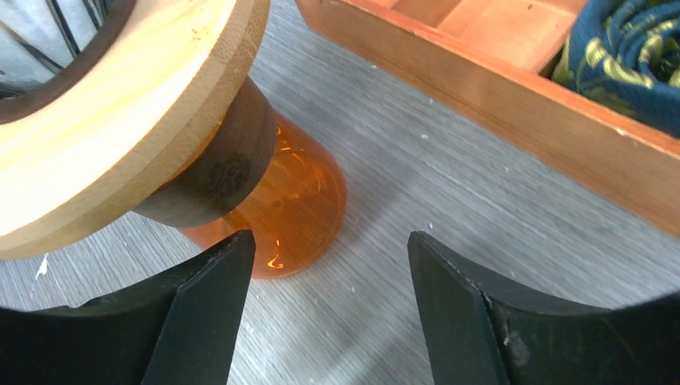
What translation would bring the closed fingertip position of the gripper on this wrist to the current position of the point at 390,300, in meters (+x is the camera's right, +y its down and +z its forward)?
(0.030, 0.034, 0.026)

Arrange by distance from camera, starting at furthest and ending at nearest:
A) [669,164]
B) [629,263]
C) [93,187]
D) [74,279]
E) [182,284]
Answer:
[74,279]
[629,263]
[669,164]
[182,284]
[93,187]

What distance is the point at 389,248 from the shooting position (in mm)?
185

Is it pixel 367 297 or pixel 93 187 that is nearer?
pixel 93 187

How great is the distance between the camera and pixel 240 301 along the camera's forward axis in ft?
0.429

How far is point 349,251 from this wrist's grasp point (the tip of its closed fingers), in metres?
0.045

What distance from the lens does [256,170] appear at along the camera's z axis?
12.2 centimetres

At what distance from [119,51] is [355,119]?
0.519 ft

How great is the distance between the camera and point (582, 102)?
0.134 meters

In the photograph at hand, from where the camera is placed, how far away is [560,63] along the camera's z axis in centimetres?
14.2

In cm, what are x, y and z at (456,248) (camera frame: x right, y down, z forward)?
(6.1, 2.6, 17.5)

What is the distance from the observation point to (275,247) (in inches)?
6.57

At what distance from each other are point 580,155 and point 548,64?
0.043 m

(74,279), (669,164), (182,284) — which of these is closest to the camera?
(182,284)

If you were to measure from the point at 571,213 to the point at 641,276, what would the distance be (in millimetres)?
36

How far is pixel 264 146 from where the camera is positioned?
0.124 meters

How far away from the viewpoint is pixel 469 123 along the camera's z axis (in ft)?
0.648

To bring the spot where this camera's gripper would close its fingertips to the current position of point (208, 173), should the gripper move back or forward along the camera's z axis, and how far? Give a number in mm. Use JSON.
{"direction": "back", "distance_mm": 44}

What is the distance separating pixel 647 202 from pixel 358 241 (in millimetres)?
130

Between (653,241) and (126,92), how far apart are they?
0.204 meters

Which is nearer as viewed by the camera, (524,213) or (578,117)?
(578,117)

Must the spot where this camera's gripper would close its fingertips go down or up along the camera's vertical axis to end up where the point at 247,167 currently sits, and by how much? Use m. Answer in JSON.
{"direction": "up", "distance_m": 0.028}

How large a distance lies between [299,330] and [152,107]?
0.146 metres

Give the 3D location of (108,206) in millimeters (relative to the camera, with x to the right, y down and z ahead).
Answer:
(-47, 2, 71)

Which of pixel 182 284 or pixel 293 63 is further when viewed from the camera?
pixel 293 63

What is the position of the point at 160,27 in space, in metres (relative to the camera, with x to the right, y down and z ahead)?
(-0.038, -0.037, 0.075)

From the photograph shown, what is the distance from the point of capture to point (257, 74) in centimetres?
26.5
